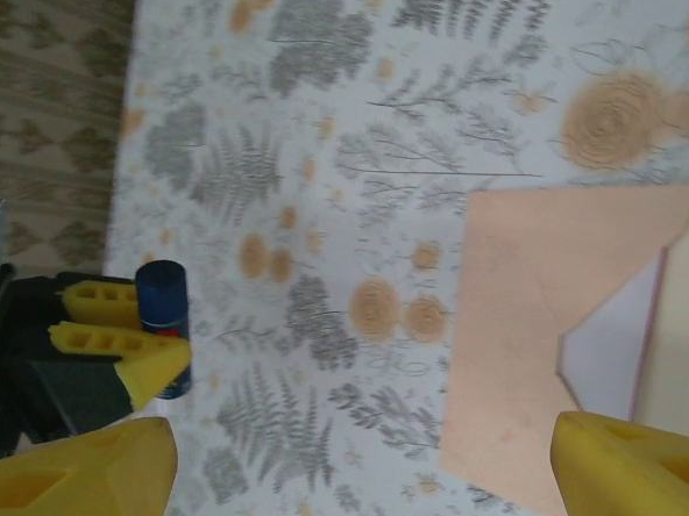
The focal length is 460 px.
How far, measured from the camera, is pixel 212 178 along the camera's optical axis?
0.461 metres

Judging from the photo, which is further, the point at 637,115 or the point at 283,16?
the point at 283,16

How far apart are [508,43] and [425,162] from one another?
0.259 ft

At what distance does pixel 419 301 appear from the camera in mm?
279

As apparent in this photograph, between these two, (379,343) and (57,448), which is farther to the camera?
(379,343)

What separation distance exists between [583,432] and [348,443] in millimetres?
255

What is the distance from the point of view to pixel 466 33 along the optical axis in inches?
10.51

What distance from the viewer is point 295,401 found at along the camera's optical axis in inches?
13.92

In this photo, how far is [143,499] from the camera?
8.3 cm

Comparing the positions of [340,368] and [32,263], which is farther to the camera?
[32,263]

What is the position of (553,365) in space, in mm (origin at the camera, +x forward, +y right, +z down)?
(218, 102, 53)

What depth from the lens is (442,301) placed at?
267 mm

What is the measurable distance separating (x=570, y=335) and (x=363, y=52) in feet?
0.771

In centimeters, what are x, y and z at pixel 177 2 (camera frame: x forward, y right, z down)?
(54.4, -19.8, -30.3)

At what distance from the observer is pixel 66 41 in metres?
0.646

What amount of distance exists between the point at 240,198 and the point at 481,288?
10.04 inches

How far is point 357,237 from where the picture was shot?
31.8 cm

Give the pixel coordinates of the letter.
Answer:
(605, 357)
